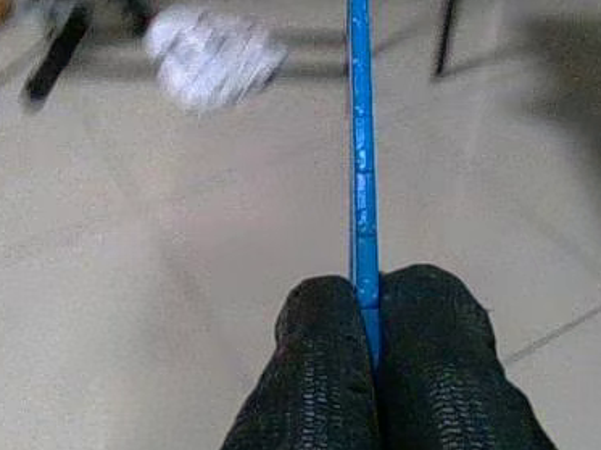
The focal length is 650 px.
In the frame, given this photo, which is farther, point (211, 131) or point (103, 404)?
point (211, 131)

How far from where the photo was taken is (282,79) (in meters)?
1.284

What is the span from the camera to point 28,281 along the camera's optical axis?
955 mm

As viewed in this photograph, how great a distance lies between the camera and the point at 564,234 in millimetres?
973

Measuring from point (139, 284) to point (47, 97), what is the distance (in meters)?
0.540

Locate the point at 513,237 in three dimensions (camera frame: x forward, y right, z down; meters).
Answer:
(0.972, 0.320, 0.020)

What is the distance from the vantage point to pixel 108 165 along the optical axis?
1.126 m

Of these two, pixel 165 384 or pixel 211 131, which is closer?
pixel 165 384

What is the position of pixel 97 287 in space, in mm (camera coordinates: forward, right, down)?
(941, -292, 91)

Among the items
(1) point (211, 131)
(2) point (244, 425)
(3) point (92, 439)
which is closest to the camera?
(2) point (244, 425)

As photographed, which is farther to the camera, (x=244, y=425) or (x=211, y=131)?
(x=211, y=131)

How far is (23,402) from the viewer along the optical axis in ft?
2.709

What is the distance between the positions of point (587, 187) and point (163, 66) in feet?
2.683

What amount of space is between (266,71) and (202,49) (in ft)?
0.481

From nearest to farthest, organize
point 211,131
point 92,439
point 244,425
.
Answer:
1. point 244,425
2. point 92,439
3. point 211,131

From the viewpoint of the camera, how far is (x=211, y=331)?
0.885 m

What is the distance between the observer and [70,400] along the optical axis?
82.4 centimetres

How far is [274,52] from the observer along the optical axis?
129.8 centimetres

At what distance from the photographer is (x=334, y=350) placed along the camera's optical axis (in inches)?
2.70

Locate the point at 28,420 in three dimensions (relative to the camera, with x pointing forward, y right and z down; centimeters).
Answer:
(80.9, -33.9, 24.3)

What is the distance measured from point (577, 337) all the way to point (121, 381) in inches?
23.74

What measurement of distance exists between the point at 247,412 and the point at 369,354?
16mm

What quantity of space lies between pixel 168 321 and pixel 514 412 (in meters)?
0.868
